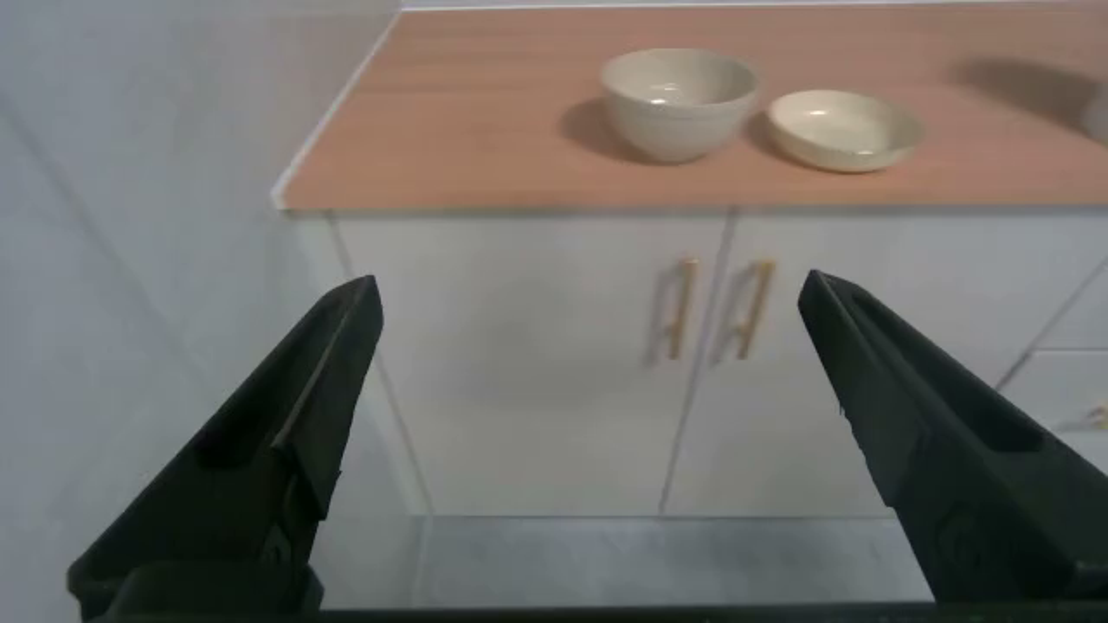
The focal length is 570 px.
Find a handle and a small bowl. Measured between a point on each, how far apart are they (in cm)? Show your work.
Handle: at (748, 327), depth ≈ 64.1 cm
Small bowl: at (679, 118), depth ≈ 46.7 cm
Offset across the image ≈ 21.1 cm
Depth offset = 64.1 - 46.7 = 17.4 cm
Distance = sqrt(offset across the image^2 + depth offset^2) = sqrt(21.1^2 + 17.4^2) = 27.3 cm
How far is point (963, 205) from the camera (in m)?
0.521
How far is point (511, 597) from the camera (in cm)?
100.5
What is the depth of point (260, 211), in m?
0.472
